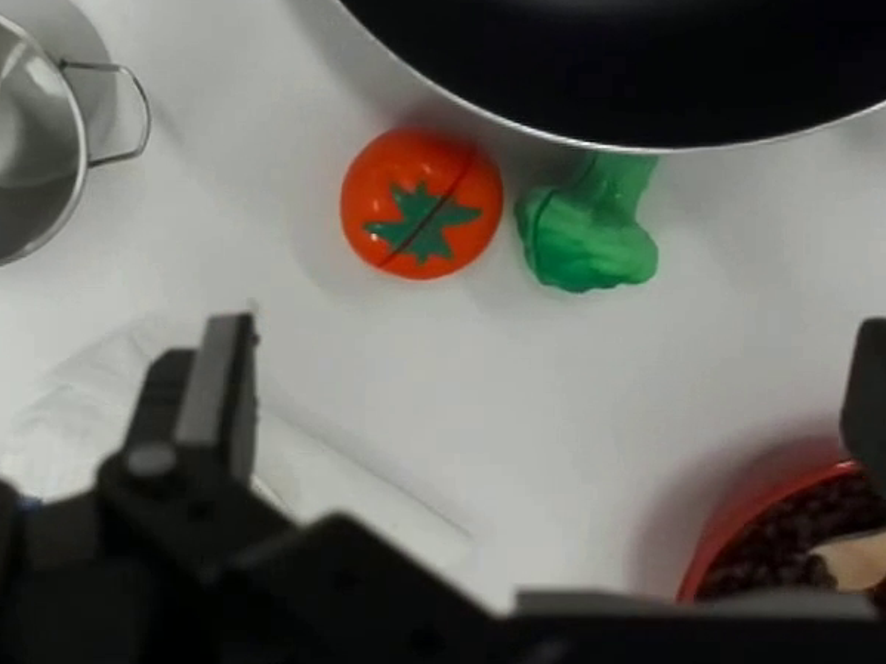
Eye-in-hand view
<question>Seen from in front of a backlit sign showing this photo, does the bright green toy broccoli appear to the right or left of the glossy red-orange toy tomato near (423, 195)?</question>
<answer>right</answer>
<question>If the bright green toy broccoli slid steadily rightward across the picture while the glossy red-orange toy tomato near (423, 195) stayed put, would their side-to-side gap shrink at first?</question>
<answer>no</answer>
